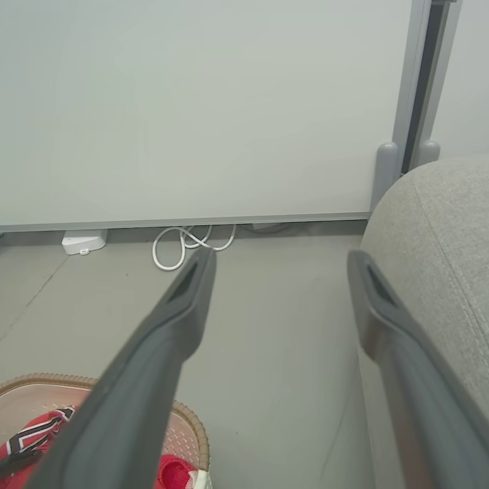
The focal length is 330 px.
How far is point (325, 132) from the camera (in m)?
0.620
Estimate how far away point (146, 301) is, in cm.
66.7
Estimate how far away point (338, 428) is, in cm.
46.7
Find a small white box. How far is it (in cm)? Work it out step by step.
Pixel: (83, 242)
Endpoints: (62, 243), (105, 242)
Size in the image = sqrt((105 - 62)^2 + (243 - 242)^2) = 43 px
Actual size: about 9.9 cm
Distance = focal length * actual size / size in the image = 330 * 9.9 / 43 = 76.0 cm
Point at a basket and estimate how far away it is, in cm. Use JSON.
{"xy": [37, 392], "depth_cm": 38.3}
